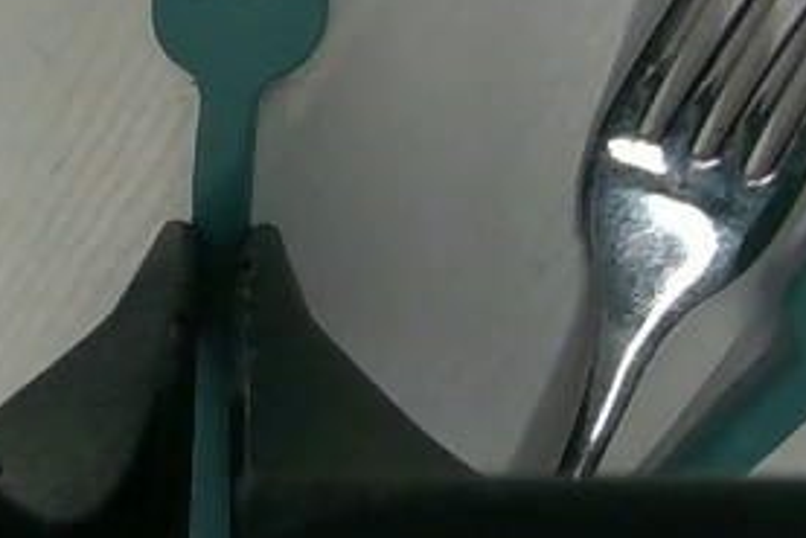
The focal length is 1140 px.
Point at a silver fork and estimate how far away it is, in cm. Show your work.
Pixel: (708, 141)
Edges: (626, 79), (805, 187)
Apparent span = sqrt((805 - 626)^2 + (187 - 79)^2) = 209 px
Actual span ≈ 2.6 cm
Depth = focal length * actual span / apparent span = 1140 * 2.6 / 209 = 14.2 cm
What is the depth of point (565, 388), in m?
0.153
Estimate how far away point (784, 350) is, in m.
0.147
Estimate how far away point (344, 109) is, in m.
0.151
